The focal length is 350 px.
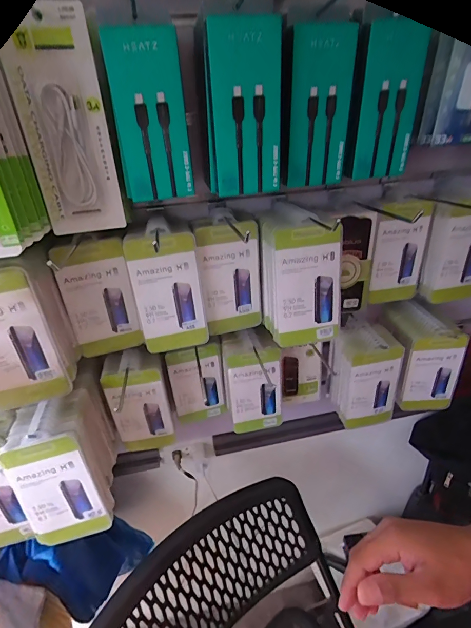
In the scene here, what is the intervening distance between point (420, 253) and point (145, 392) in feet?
1.602

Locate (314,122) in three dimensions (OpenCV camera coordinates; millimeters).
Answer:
(87, -210, 381)

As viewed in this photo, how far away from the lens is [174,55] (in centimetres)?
32.5

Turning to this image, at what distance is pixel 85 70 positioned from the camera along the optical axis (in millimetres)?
331

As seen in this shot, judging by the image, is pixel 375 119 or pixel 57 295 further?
pixel 57 295

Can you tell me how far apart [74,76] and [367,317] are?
0.532m

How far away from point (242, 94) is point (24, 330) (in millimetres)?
334

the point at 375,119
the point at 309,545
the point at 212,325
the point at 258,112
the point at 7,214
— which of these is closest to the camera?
the point at 7,214

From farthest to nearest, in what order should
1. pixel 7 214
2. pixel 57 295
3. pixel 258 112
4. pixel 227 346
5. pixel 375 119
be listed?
pixel 227 346, pixel 57 295, pixel 375 119, pixel 258 112, pixel 7 214

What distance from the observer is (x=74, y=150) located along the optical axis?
14.04 inches

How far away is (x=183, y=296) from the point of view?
1.565 feet

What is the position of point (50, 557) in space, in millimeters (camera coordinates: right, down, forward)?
(-299, 394, 563)

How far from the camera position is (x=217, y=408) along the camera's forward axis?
0.656 m

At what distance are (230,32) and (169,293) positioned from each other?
287mm

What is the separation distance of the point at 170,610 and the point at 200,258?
58.8cm

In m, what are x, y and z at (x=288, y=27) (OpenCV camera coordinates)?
(0.051, -0.277, 0.336)

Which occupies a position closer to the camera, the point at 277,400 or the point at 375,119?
the point at 375,119

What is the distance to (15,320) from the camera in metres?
0.375

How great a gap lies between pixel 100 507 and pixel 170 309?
283 mm

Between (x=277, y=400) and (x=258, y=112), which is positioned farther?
(x=277, y=400)

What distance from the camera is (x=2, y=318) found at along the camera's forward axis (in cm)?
37.0

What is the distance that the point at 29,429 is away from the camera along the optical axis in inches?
17.15

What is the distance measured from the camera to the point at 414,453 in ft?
3.070
